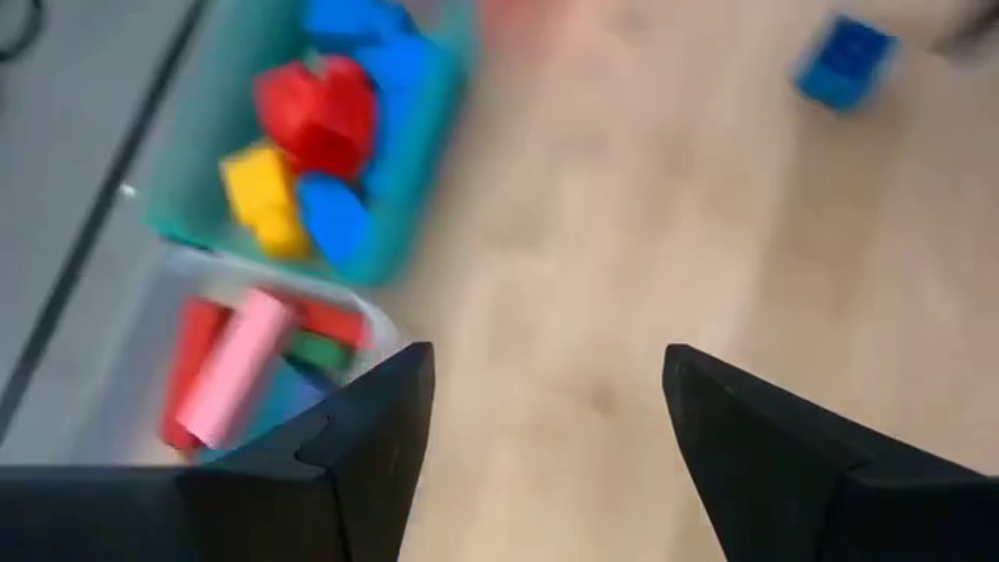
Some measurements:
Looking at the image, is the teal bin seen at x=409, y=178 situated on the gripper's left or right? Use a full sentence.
The teal bin seen at x=409, y=178 is positioned to the gripper's left.
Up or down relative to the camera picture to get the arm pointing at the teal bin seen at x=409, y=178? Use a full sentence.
As shown by the wrist cam, the gripper reaches the teal bin seen at x=409, y=178 in aim by moving up.
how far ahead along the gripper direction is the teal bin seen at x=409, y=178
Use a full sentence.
Looking down the gripper's axis, the fingertips are behind the teal bin seen at x=409, y=178 by 16.2 cm.
